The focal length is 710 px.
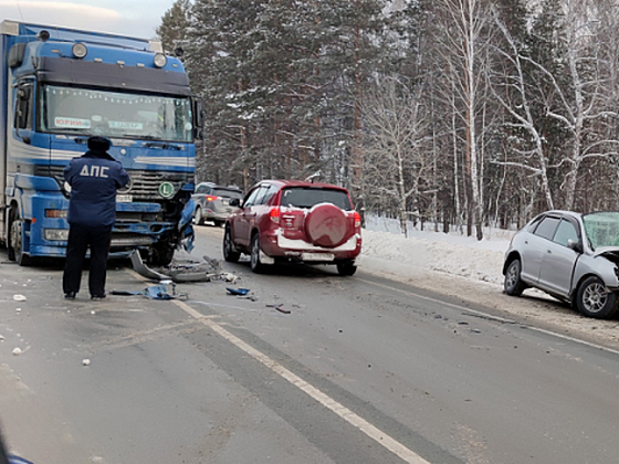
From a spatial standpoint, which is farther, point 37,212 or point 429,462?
point 37,212

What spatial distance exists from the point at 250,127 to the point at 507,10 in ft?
58.8

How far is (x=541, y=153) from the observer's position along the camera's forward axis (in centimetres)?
2731

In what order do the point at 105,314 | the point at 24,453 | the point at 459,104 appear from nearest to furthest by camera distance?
the point at 24,453
the point at 105,314
the point at 459,104

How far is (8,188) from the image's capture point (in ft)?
41.4

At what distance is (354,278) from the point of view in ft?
44.9

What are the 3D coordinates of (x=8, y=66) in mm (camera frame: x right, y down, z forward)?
(-5298, -2909, 12620)

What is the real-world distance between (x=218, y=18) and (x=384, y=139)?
20981mm

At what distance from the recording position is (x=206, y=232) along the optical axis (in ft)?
79.3

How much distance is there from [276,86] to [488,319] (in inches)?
1199

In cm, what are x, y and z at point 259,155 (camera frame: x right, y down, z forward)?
(-293, -448, 4128)

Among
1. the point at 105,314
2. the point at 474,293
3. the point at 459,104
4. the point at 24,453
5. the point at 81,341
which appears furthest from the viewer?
the point at 459,104

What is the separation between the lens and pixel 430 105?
36492 mm

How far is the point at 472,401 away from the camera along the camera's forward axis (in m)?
5.70

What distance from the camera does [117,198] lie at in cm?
1217

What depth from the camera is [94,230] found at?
9527 mm

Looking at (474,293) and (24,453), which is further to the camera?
(474,293)

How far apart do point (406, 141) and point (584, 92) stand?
8.17m

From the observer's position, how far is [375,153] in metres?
30.5

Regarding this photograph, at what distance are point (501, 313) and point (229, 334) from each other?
15.2ft

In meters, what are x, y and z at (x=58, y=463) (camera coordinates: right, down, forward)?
(-1.47, 1.35, 4.17)

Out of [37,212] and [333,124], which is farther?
[333,124]

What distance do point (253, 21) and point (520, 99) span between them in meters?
17.7
